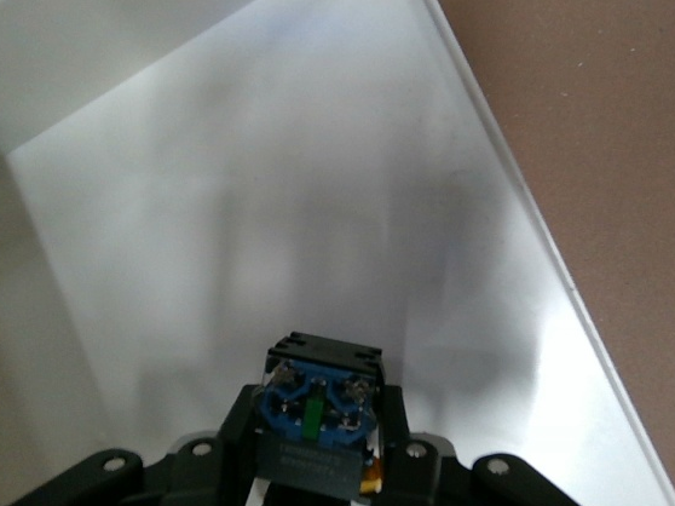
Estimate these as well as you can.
**Question:** Between the spot at pixel (665, 97) and the spot at pixel (11, 88), which is nearer the lens?
**Answer:** the spot at pixel (11, 88)

**Question:** How far away from the viewer does the drawer at (328, 194) sit?
**Answer:** approx. 0.167 m

**Question:** Depth estimate for the spot at pixel (394, 5), please.
**Answer:** approx. 0.158 m

**Question:** Quick one: depth of the spot at pixel (276, 352)?
**Answer:** approx. 0.144 m

**Question:** The drawer at (328, 194) is how far from the spot at pixel (11, 88)?
**Answer:** approx. 0.111 m

**Question:** Which of these two is further from the camera: the spot at pixel (618, 355), the spot at pixel (258, 153)?
**Answer:** the spot at pixel (618, 355)

**Question:** Tell me how far into the scene the spot at pixel (174, 251) sits, measured from the camera.
**Answer:** approx. 0.181 m

